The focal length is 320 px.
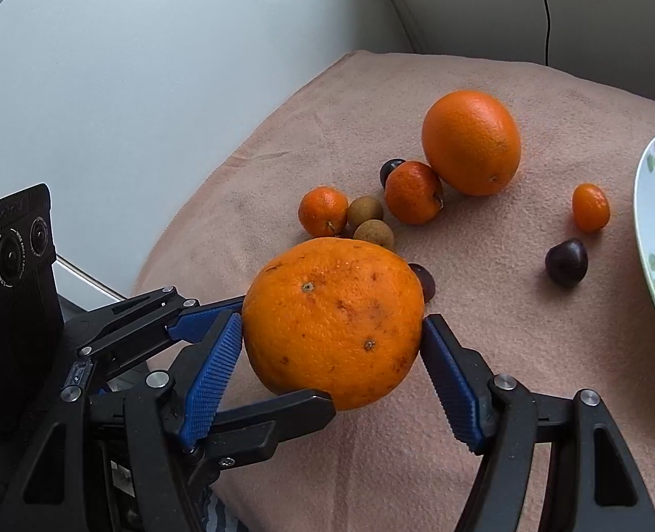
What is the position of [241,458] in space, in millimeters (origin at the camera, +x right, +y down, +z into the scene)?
(-26, 59, 81)

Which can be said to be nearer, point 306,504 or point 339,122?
point 306,504

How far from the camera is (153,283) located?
33.3 cm

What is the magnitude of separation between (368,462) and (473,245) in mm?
138

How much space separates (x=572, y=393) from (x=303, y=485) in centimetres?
14.9

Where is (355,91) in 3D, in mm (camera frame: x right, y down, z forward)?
(33, -202, 330)

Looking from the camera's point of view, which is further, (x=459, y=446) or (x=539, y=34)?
(x=539, y=34)

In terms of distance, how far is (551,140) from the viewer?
0.577ft

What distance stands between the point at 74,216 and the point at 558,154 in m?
0.47

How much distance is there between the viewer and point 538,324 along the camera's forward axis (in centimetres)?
13.7

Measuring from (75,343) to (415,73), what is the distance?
384 millimetres

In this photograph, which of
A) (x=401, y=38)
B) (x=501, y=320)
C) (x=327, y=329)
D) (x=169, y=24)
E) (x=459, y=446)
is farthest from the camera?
(x=401, y=38)

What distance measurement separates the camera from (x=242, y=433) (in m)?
0.09

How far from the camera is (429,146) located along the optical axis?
0.584 ft

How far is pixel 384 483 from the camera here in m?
0.13

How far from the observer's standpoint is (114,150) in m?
0.28

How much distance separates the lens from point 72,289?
30.5 centimetres

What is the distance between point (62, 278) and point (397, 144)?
0.41 m

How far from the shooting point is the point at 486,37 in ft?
1.09

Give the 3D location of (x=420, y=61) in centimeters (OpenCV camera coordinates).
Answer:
(11.0, -23.6, 30.4)

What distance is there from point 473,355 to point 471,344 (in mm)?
68

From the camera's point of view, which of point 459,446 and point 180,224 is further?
point 180,224

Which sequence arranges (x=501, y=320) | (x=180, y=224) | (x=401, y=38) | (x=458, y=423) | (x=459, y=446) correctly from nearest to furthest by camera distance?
(x=458, y=423), (x=459, y=446), (x=501, y=320), (x=180, y=224), (x=401, y=38)
